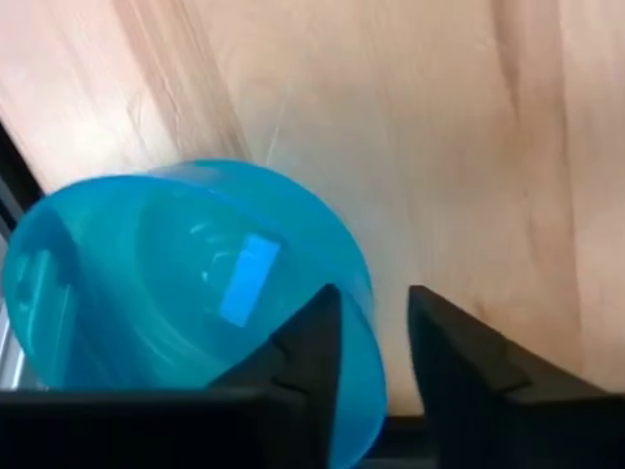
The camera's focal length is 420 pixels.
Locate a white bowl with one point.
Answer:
no white bowl in this image
